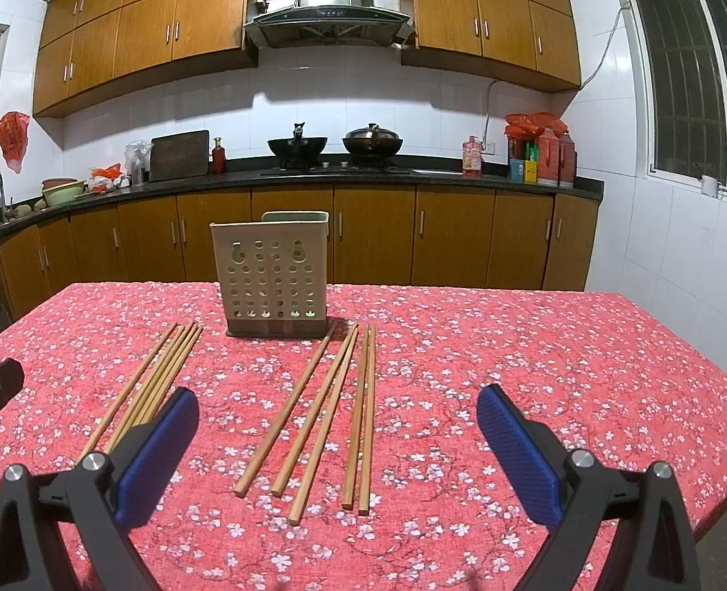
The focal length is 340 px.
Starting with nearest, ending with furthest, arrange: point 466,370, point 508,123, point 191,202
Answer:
point 466,370
point 191,202
point 508,123

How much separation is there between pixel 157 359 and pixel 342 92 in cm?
194.4

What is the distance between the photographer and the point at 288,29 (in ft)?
4.363

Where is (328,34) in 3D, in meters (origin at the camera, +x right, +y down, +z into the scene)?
(-0.169, -1.472, 1.458)

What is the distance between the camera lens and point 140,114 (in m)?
1.628

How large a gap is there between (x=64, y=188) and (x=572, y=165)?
3278 millimetres

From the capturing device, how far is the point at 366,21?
1.281 metres

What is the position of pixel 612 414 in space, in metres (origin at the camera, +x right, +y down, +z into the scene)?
(0.264, 0.123, 0.263)

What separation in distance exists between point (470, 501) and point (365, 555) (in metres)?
0.085

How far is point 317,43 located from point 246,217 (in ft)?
3.926

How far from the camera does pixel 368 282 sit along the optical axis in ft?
5.393

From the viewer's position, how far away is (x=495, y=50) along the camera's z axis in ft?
4.607

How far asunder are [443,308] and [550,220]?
1.494 m

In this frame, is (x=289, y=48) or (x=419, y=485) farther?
(x=289, y=48)

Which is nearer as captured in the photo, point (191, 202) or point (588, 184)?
point (191, 202)

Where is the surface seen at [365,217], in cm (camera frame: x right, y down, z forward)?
(1.2, -35.9, 151.7)

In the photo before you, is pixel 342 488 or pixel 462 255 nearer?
pixel 342 488

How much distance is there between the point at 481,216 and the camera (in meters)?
1.565

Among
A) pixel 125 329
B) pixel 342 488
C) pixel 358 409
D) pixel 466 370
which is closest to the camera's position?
pixel 342 488

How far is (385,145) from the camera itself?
1.595 m

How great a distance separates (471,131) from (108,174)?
8.003 ft

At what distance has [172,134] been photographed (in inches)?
66.59

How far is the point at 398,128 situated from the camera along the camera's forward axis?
188.3 centimetres
